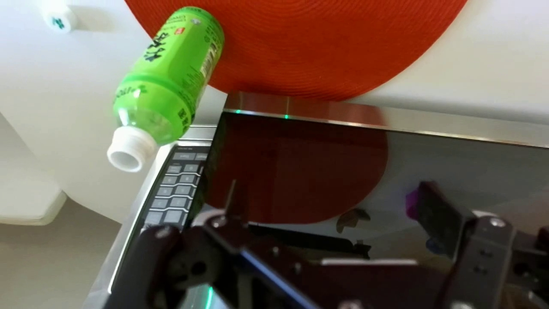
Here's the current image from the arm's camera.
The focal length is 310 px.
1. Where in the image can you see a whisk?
I'd need a view that shows the whisk, and this one doesn't.
2. Along the viewing direction, how far away is point <34, 160>? [cm] Answer in a sentence.
From where the picture was taken, point <34, 160> is about 66.5 cm away.
3. So how far away from us is the white cap at <60, 20> in this picture? [cm] Answer in a sentence.
The image puts the white cap at <60, 20> at a depth of 38.1 cm.
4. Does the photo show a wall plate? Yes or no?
No.
